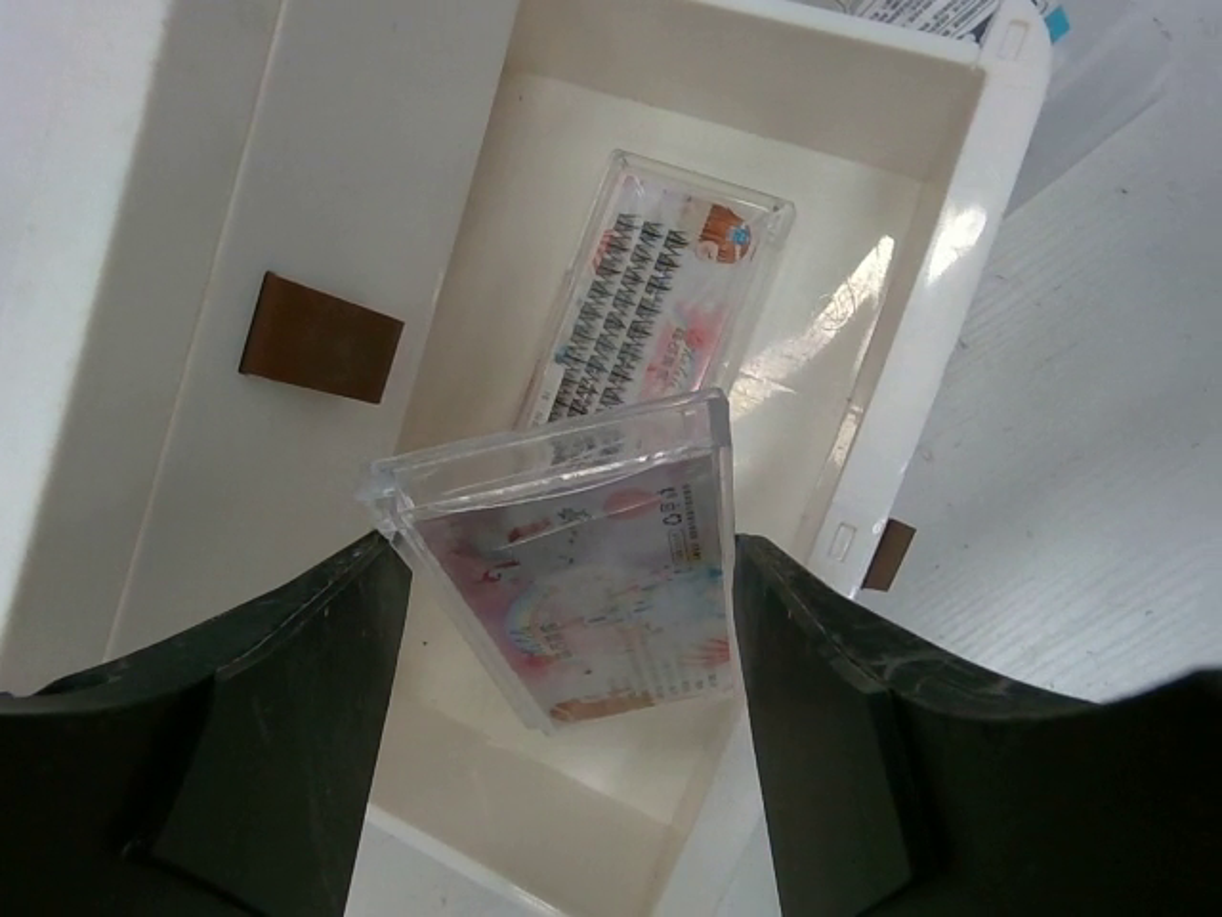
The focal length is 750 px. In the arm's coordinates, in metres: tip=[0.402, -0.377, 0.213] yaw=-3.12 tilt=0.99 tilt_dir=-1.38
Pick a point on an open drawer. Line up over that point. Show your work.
Open drawer: pixel (948, 323)
Going straight down, the gripper lands at: (570, 550)
Error right in the picture ~ 0.079 m
Error up in the picture ~ 0.052 m
Picture right, in the arm's axes = (cos(yaw), sin(yaw)) = (cos(-3.12), sin(-3.12)) = (-1.000, -0.022)
Picture up, in the arm's axes = (-sin(yaw), cos(yaw)) = (0.022, -1.000)
Move = error right * picture right + error up * picture up = 0.079 * (-1.000, -0.022) + 0.052 * (0.022, -1.000) = (-0.078, -0.054) m
Goal = tip + move = (0.402, -0.377) + (-0.078, -0.054) = (0.324, -0.431) m
Distance to move = sqrt((-0.078)**2 + (-0.054)**2) = 0.095 m
Lined up before the move (within 0.02 m)? 0.095 >= 0.02, so no
